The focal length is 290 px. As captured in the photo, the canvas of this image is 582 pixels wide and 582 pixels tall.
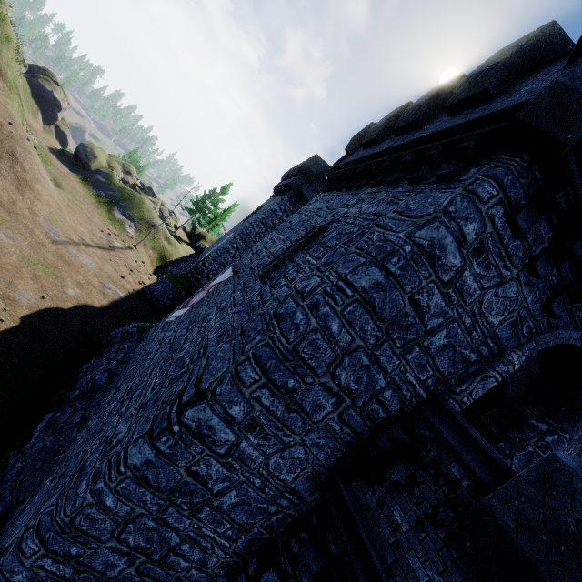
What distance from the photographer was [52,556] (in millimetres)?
5168

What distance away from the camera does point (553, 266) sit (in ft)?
17.5

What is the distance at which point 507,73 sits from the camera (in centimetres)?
595

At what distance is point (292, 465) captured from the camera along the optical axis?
5578 mm

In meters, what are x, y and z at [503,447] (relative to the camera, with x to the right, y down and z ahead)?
(5.33, 3.94, 7.30)

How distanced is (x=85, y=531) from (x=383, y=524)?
5.20 metres

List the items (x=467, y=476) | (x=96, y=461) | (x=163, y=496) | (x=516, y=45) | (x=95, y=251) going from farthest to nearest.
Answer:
1. (x=95, y=251)
2. (x=516, y=45)
3. (x=96, y=461)
4. (x=163, y=496)
5. (x=467, y=476)

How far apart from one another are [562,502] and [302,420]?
3601 mm

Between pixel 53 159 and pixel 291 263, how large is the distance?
34.5 m

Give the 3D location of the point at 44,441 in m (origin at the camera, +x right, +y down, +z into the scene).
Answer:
(-6.98, 4.25, 8.23)

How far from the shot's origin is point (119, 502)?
5.10m

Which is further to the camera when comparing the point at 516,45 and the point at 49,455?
the point at 49,455

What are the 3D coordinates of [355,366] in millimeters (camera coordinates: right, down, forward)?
(1141, 1352, 5180)

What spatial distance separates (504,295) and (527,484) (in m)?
2.98

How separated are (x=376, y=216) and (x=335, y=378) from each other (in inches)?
142

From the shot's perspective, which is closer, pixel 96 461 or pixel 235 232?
pixel 96 461

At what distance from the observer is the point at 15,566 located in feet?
16.8

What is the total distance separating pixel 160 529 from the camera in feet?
17.9

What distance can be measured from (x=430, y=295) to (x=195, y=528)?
20.4ft

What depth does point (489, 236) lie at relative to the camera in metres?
4.91

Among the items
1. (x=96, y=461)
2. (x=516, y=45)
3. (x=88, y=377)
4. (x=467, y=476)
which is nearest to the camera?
(x=467, y=476)

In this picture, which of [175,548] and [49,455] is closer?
[175,548]

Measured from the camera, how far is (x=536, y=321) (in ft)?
18.5
